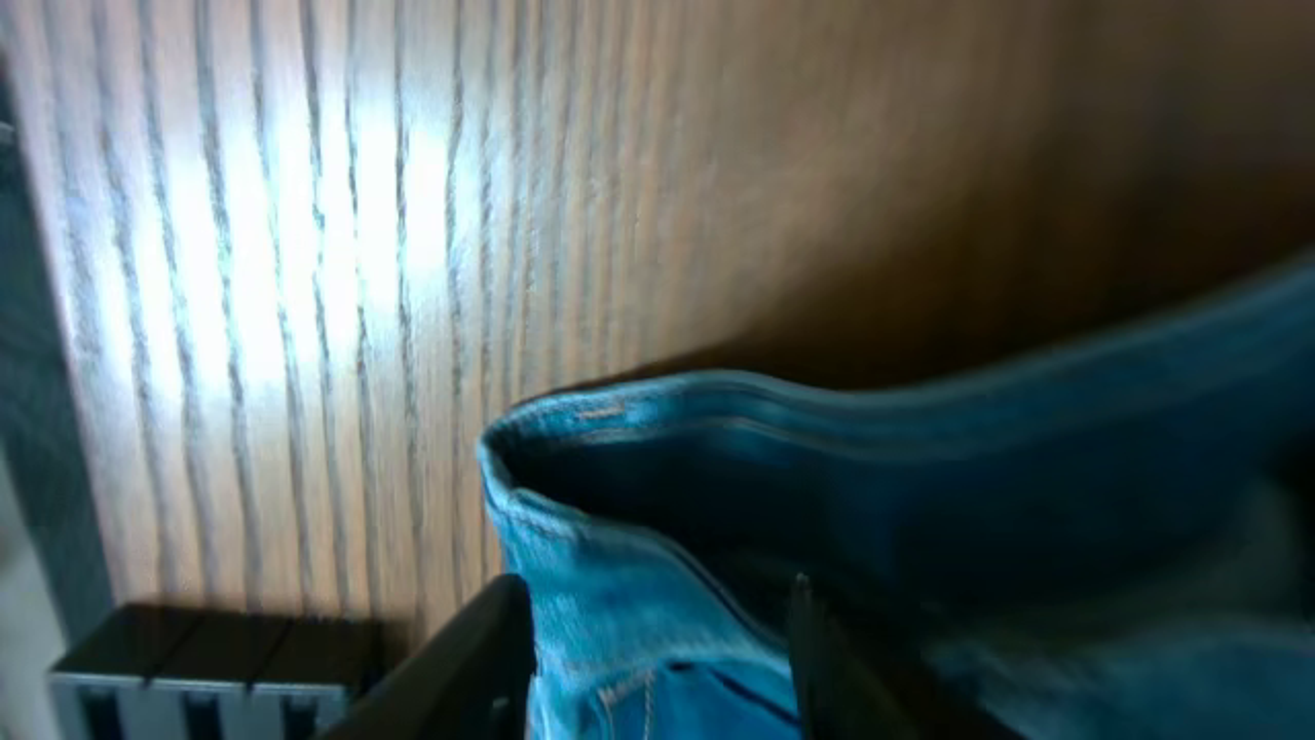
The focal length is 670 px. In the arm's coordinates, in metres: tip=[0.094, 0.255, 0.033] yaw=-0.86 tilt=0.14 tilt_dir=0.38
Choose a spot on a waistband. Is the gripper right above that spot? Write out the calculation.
Waistband: at (679, 445)
Where the gripper would land: (650, 486)
Error right in the picture ~ 0.005 m
Error up in the picture ~ 0.009 m
Picture right, in the arm's axes = (cos(yaw), sin(yaw)) = (cos(-0.86), sin(-0.86)) = (0.652, -0.758)
Picture up, in the arm's axes = (-sin(yaw), cos(yaw)) = (0.758, 0.652)
Move = error right * picture right + error up * picture up = 0.005 * (0.652, -0.758) + 0.009 * (0.758, 0.652) = (0.010, 0.002) m
Target = tip + move = (0.094, 0.255) + (0.010, 0.002) = (0.104, 0.257) m
Length of the move = sqrt(0.010**2 + 0.002**2) = 0.010 m
Lined up (within 0.02 m)? 0.010 < 0.02, so yes
